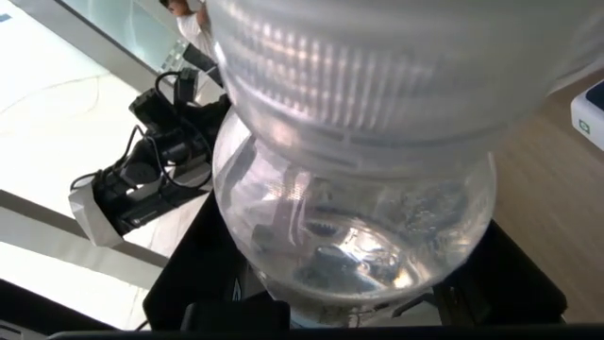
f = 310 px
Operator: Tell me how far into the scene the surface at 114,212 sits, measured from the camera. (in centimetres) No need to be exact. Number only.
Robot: 60
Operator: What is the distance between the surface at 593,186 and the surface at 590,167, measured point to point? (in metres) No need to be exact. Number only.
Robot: 0.03
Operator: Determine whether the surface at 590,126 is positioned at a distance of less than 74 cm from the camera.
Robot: Yes.
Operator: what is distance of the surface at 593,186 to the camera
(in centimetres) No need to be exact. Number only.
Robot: 37
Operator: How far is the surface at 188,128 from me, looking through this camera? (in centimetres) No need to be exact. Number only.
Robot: 53
